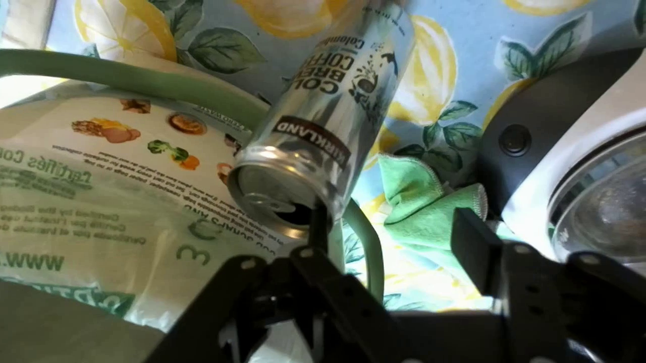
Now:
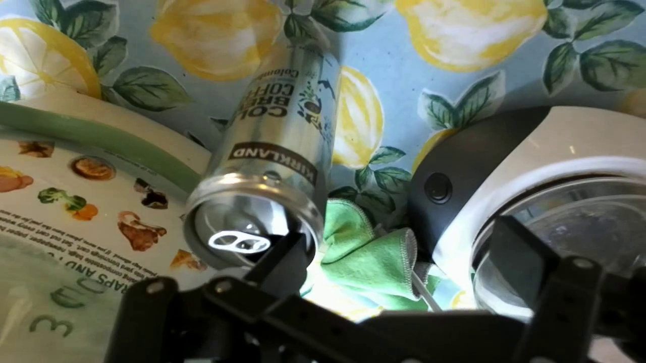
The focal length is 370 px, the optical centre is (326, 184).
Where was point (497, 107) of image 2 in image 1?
[581, 52]
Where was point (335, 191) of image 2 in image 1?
[402, 150]
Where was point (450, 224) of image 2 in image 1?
[527, 177]
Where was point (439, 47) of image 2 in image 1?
out of view
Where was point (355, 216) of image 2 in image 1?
[423, 174]
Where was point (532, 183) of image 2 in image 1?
[621, 129]
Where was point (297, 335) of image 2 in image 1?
on the gripper
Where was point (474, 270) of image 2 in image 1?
[553, 225]
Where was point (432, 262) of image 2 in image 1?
[500, 219]
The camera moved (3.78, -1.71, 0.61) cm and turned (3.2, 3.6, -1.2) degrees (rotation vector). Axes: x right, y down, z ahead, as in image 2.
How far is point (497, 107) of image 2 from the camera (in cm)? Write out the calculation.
Match in image 1: (581, 52)
Lens distortion: small
Corrected for the turn = (581, 52) rotated by (-3.2, -3.6, 1.2) degrees = (546, 84)
Parallax in x = 546 − 497 = 49 px
Pixels from centre = 546 − 326 = 220 px
Depth = (focal length × move right − pixels from centre × move ahead) ÷ parallax = (370 × 3.78 − 220 × 0.61) ÷ 49 = (1398.6 − 134.2) ÷ 49 = 1264.4 ÷ 49 = 25.8 cm
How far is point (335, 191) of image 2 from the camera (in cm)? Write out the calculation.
Match in image 1: (402, 150)
Lens distortion: small
Corrected for the turn = (402, 150) rotated by (-3.2, -3.6, 1.2) degrees = (378, 172)
Parallax in x = 378 − 335 = 43 px
Pixels from centre = 378 − 326 = 52 px
Depth = (focal length × move right − pixels from centre × move ahead) ÷ parallax = (370 × 3.78 − 52 × 0.61) ÷ 43 = (1398.6 − 31.72) ÷ 43 = 1366.88 ÷ 43 = 31.8 cm
